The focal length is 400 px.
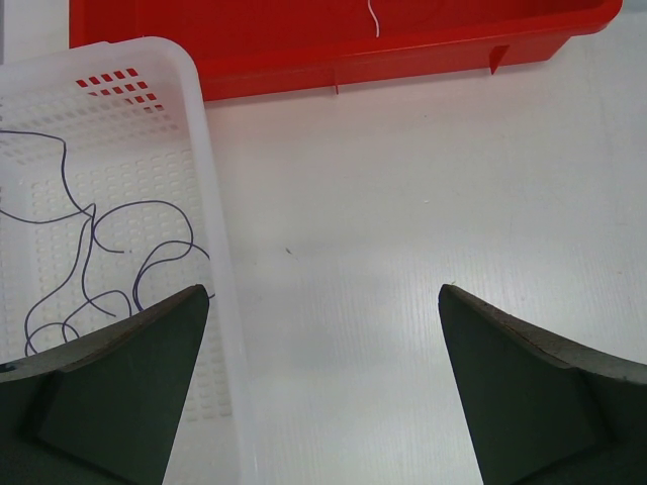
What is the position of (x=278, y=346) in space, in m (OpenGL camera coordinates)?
(-0.032, -0.085, -0.363)

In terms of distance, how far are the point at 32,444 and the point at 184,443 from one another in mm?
335

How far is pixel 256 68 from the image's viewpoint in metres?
0.306

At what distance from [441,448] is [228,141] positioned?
1.142 ft

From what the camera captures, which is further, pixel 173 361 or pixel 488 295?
pixel 488 295

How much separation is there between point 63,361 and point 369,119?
34.8 centimetres

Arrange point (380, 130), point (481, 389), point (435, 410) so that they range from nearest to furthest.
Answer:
point (481, 389), point (435, 410), point (380, 130)

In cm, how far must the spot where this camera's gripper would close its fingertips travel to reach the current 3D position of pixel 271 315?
22.4

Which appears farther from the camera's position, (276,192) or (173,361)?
(276,192)

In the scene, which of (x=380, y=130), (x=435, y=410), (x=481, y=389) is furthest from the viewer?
(x=380, y=130)

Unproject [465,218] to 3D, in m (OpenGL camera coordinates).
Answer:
(0.140, 0.033, -0.354)

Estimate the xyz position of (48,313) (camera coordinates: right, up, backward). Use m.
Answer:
(-0.258, -0.057, -0.381)

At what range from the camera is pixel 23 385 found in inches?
2.43

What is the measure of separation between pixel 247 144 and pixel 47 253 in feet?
0.739

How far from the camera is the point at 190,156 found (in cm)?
38.5

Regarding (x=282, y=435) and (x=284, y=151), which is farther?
(x=284, y=151)

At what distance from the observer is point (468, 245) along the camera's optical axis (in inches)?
13.82

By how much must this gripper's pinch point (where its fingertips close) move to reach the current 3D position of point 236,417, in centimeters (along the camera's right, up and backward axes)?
(-4.8, -8.8, -10.4)

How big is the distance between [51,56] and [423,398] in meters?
0.408

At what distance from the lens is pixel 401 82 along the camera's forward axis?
14.71 inches

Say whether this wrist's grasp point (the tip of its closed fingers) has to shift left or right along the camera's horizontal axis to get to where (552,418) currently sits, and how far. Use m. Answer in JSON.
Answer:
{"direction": "right", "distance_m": 0.048}

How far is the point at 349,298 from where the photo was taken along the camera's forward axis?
0.359m

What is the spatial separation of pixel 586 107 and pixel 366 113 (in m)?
0.206

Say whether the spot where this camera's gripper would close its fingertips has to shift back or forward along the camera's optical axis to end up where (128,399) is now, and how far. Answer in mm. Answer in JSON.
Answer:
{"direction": "back", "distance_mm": 58}

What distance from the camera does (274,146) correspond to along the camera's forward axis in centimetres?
38.3

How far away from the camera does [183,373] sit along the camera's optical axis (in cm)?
12.5

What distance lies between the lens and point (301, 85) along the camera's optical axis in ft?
1.205
